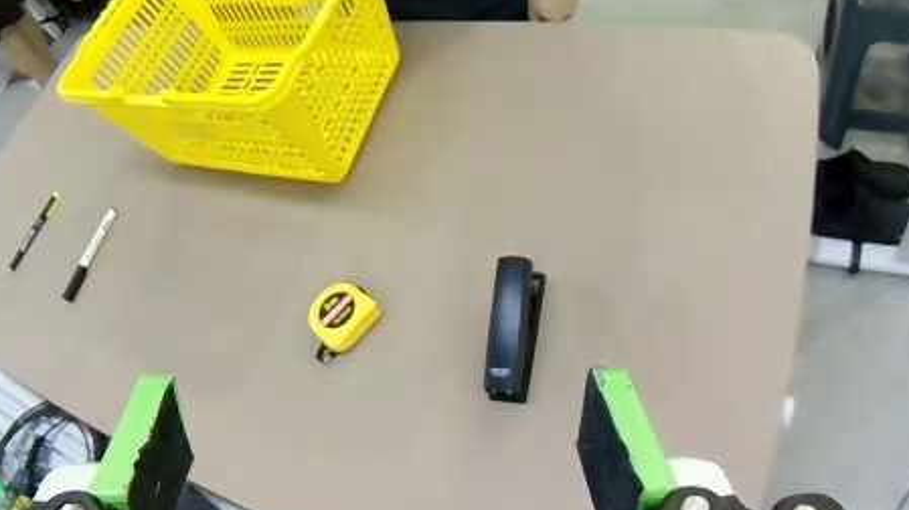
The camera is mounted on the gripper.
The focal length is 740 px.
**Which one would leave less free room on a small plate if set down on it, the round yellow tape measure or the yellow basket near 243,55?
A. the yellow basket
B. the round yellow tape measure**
A.

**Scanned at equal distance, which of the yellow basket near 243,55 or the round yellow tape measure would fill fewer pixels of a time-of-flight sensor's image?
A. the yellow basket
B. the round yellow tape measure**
B.

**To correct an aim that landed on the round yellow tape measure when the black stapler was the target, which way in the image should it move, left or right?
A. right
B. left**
A.

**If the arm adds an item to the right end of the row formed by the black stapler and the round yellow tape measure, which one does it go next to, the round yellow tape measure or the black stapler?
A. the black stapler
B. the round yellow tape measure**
A.

